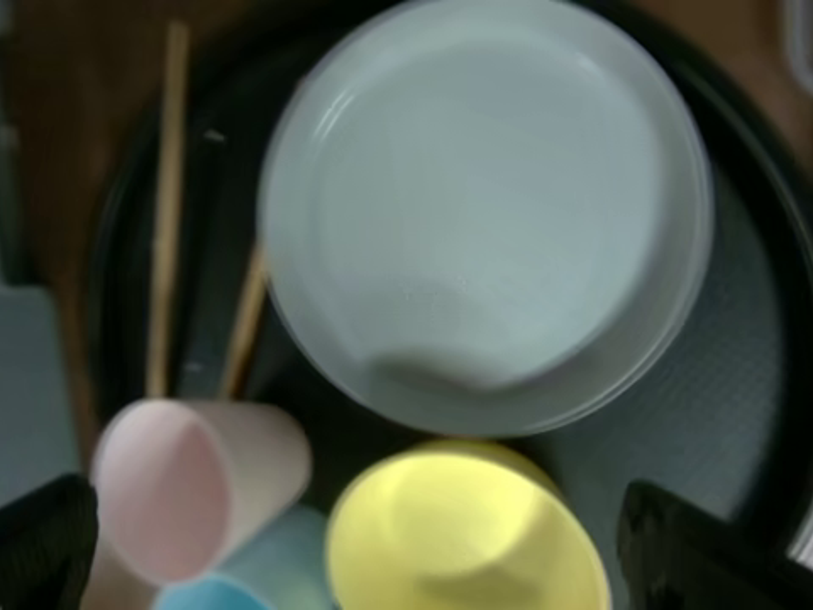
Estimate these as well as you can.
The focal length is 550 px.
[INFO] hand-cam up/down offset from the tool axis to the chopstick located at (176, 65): Up 2.6 inches.
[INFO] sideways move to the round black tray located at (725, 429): Right 6.2 inches.
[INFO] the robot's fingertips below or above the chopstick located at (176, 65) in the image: Below.
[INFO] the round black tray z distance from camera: 9.1 inches.
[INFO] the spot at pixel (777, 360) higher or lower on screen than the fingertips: Higher.
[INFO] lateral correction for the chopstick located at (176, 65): Left 3.8 inches.
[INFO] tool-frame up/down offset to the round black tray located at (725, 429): Down 2.9 inches.
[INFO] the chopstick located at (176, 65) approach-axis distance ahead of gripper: 9.7 inches.
